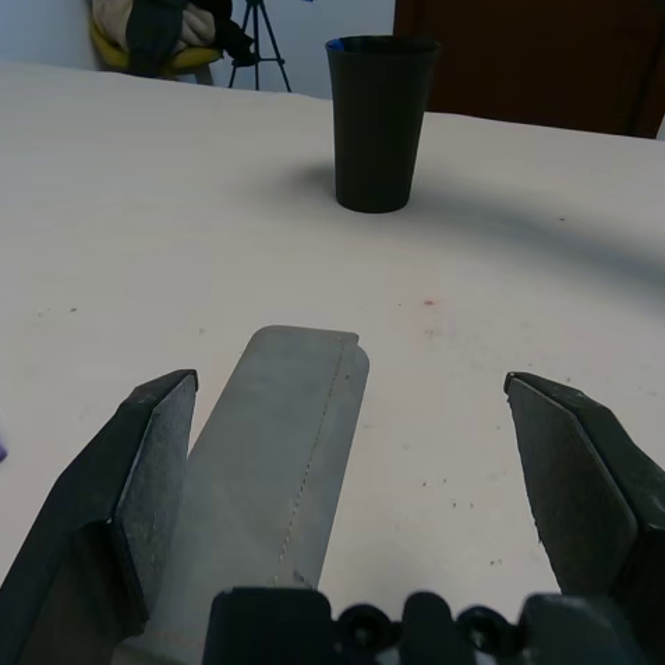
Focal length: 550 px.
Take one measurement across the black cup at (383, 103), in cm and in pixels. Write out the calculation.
True size: about 13.3 cm
Opposite edges: (383, 36), (383, 211)
Size in the image = 211 - 36 = 175 px
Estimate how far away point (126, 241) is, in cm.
39.5
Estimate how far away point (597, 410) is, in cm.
9.3
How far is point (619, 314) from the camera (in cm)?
31.5
